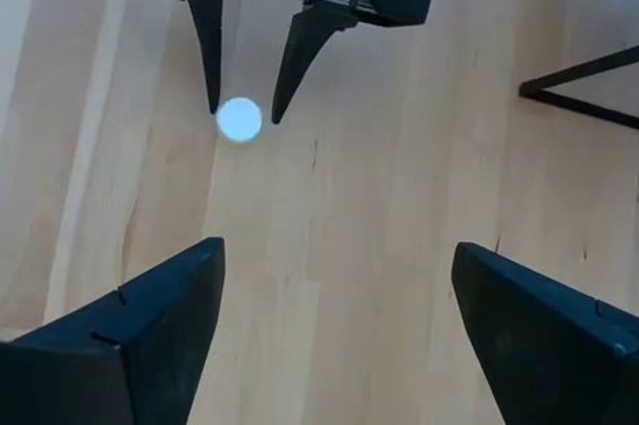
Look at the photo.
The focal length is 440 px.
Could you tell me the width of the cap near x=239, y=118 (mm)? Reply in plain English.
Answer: Approximately 28 mm.
